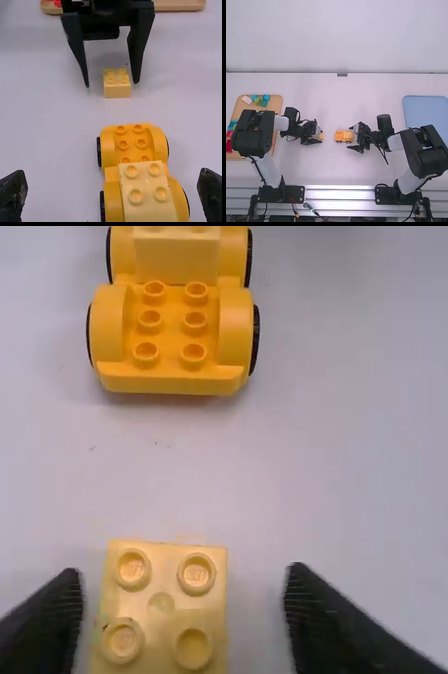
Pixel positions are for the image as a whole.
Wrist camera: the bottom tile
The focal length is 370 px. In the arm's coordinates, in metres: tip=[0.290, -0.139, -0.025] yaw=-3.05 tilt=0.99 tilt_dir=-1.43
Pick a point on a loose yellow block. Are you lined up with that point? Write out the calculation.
Loose yellow block: pixel (161, 604)
Going straight down, the gripper lands at: (185, 585)
Offset right in the image ≈ -0.006 m
Offset up in the image ≈ -0.006 m
Image right, in the arm's axes = (cos(yaw), sin(yaw)) = (cos(-3.05), sin(-3.05)) = (-0.996, -0.091)
Image up, in the arm's axes = (-sin(yaw), cos(yaw)) = (0.091, -0.996)
Move = offset right × image right + offset up × image up = -0.006 × (-0.996, -0.091) + (-0.006) × (0.091, -0.996) = (0.005, 0.007) m
Goal = tip + move = (0.290, -0.139) + (0.005, 0.007) = (0.295, -0.132) m
Length of the move = √(0.005² + 0.007²) = 0.009 m
Lined up (within 0.02 m)? 0.009 < 0.02, so yes
